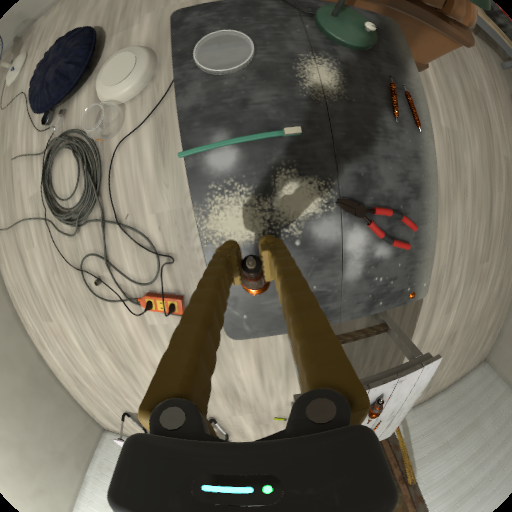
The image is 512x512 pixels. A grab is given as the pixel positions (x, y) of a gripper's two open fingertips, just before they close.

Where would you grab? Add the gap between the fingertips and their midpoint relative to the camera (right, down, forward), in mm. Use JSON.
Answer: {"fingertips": [[401, 107], [419, 110]], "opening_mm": 51, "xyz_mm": [288, -273, 246]}

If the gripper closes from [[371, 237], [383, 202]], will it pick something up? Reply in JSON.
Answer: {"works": true}

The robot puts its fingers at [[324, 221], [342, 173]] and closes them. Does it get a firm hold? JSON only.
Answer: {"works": false, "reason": "slips"}

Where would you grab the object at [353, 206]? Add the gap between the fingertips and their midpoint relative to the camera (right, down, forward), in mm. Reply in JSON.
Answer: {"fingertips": [[371, 240], [385, 199]], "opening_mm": 77, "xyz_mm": [210, -61, 314]}

